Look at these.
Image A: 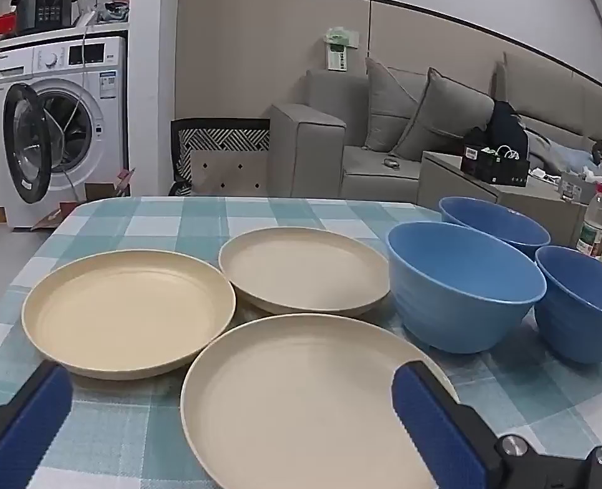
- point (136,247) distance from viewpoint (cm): 47
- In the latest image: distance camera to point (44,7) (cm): 113
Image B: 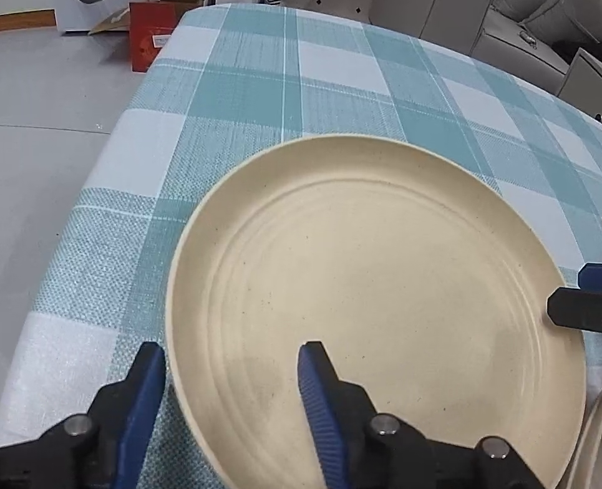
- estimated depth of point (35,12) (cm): 110
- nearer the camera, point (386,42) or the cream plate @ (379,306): cream plate @ (379,306)
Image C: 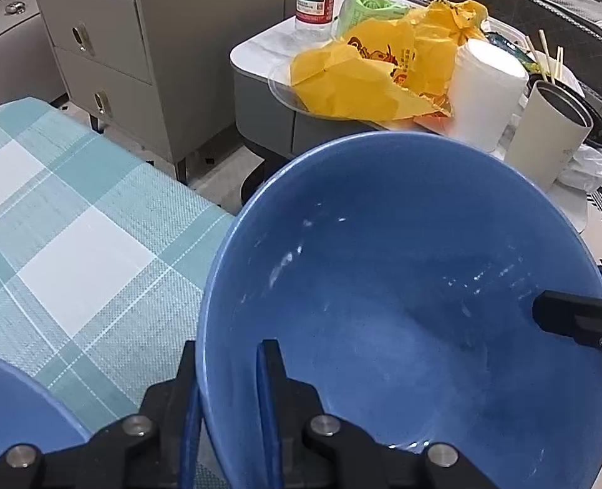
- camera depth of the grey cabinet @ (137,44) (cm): 51
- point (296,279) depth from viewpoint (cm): 16
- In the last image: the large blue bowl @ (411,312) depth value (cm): 19
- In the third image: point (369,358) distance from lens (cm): 18
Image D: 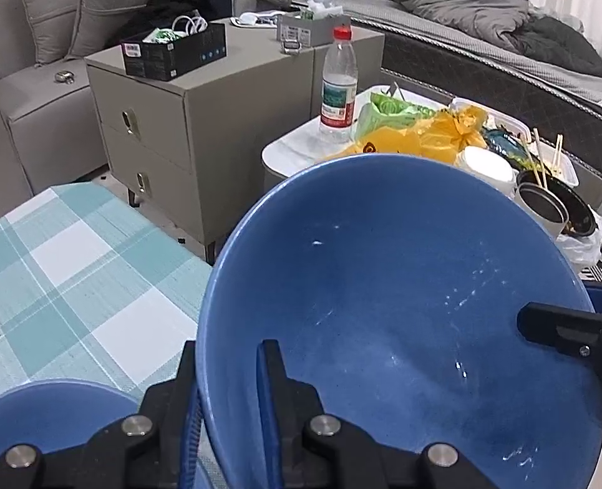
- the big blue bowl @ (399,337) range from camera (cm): 19
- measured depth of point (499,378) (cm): 16
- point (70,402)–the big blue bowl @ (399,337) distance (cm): 19
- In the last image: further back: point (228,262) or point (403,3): point (403,3)
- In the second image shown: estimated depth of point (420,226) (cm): 20
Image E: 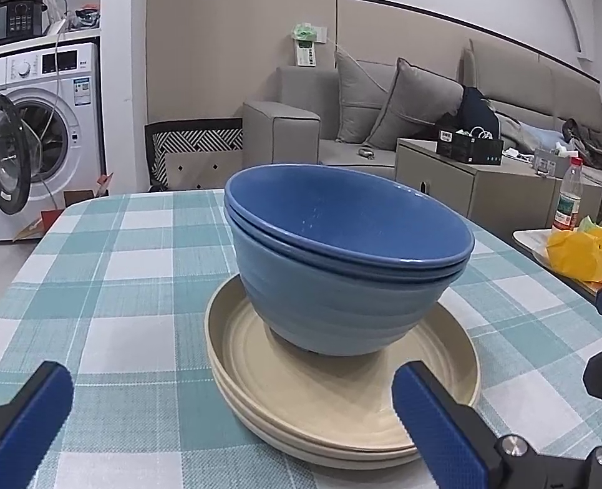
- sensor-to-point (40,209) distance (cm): 135
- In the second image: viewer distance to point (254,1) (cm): 119
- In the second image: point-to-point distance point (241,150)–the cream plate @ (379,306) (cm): 12
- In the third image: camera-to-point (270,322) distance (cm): 15
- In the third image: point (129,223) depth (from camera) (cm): 25
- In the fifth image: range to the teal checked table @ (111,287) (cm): 36
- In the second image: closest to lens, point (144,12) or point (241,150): point (241,150)
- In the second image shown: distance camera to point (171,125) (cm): 22
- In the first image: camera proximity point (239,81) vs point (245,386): point (245,386)
